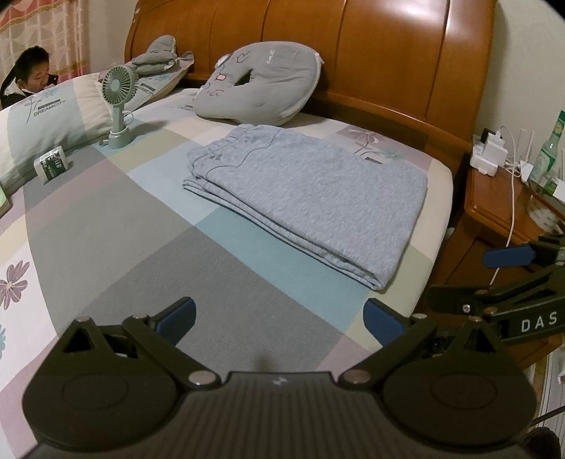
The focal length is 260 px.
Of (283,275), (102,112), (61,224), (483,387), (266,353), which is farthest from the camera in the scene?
(102,112)

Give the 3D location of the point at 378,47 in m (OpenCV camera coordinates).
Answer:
(0.233, -0.454, 0.472)

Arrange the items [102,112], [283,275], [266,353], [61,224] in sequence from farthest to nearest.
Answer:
[102,112]
[61,224]
[283,275]
[266,353]

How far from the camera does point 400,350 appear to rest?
0.227 ft

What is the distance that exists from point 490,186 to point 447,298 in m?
0.458

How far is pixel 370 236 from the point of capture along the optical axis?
31.0 centimetres

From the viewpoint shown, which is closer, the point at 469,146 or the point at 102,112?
the point at 469,146

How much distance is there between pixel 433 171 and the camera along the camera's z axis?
0.479 metres

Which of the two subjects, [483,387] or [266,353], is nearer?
[483,387]

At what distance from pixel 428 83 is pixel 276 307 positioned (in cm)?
57.0

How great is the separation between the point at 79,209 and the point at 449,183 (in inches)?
28.37

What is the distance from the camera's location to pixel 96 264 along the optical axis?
0.292m

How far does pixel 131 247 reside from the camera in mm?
315

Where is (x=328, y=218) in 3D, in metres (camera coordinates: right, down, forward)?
(0.060, -0.025, 0.325)

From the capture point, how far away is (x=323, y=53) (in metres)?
0.559

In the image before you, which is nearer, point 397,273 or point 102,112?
point 397,273

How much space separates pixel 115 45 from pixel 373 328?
2.650 m

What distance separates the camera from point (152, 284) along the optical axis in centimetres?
27.8

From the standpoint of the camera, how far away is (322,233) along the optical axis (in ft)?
0.973

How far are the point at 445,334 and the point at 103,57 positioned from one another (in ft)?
8.961

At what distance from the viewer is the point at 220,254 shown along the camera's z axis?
0.315 m

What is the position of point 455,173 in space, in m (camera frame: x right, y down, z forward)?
(0.418, -0.155, 0.513)

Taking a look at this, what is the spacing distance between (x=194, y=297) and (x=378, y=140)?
51.8cm
